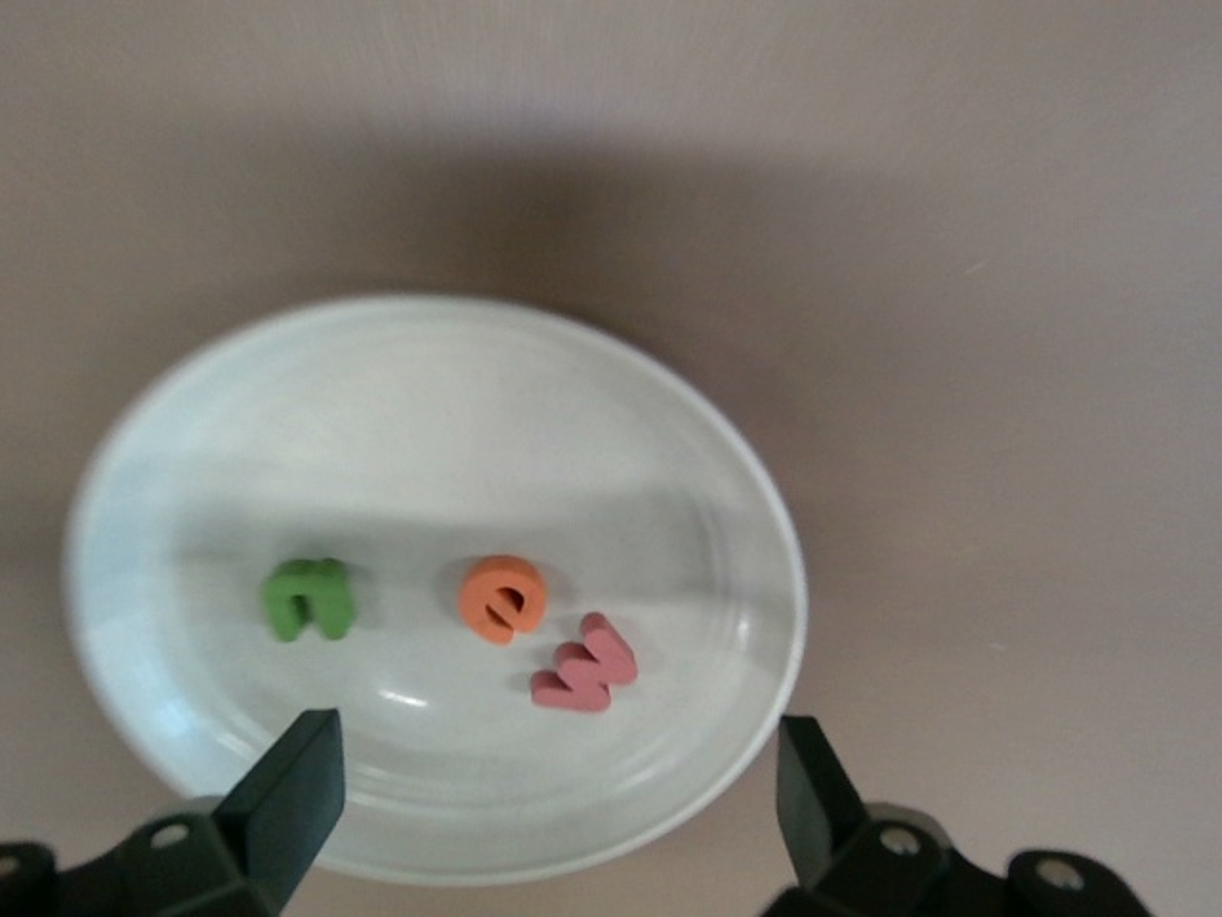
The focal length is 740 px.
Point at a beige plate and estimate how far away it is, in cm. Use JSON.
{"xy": [745, 497], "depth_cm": 20.1}
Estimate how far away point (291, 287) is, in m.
0.188
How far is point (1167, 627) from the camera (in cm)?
24.9
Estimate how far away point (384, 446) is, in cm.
20.4
